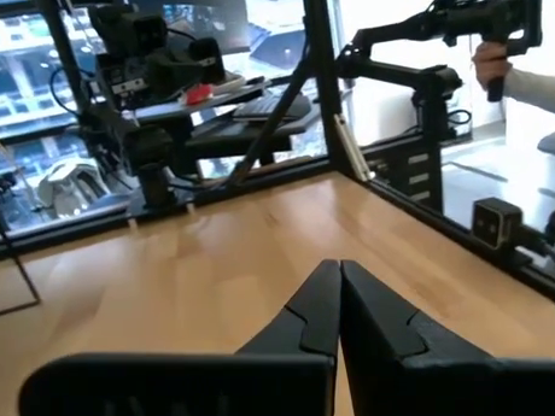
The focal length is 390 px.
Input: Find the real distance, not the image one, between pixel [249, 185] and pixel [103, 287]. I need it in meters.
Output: 0.343
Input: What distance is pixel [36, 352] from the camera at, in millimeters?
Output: 428
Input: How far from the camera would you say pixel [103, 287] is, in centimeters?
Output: 53.4
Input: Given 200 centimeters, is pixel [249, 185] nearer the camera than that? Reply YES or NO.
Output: YES
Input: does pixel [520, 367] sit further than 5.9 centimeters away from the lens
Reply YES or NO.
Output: NO
